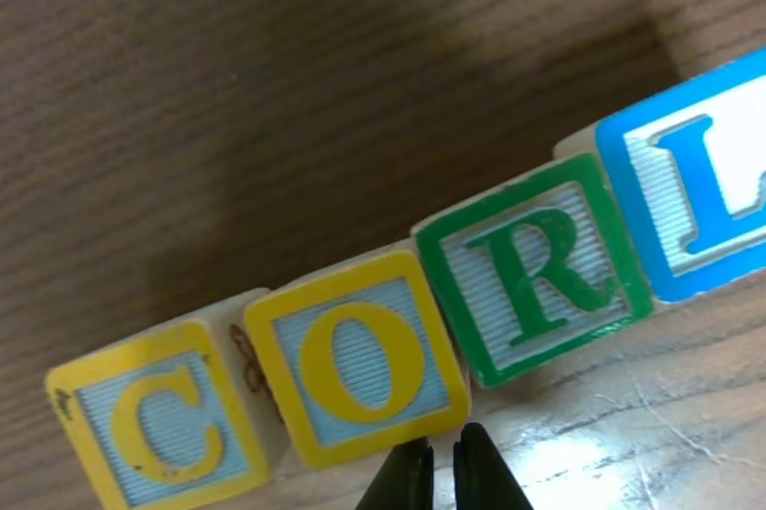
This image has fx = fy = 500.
Tell me the width of the yellow-edged block at [348, 334] in the real world. In mm, please. 29 millimetres
Tell me the width of the green block at [529, 258] in the real world. In mm, please. 30 millimetres
Determine the distance from the yellow-edged block at [348, 334] to the green block at [529, 258]. In mm, please. 30 millimetres
